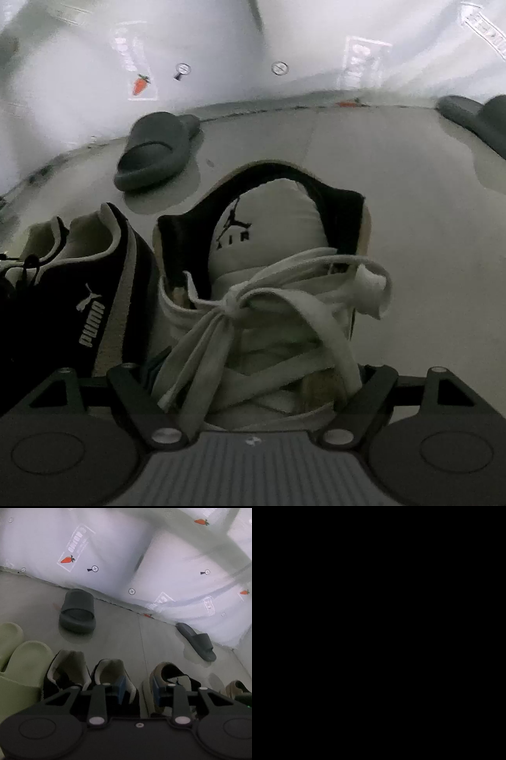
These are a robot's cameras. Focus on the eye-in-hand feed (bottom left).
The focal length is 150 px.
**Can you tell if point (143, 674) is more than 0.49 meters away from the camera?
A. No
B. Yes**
A

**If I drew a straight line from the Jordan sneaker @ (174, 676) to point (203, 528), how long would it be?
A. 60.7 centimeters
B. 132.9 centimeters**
A

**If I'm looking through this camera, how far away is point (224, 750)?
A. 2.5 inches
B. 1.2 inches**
B

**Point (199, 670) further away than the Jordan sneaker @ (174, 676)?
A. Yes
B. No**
A

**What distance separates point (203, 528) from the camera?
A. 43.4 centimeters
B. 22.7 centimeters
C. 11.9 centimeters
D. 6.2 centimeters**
A

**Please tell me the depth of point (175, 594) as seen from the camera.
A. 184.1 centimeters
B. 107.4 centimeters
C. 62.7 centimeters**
C

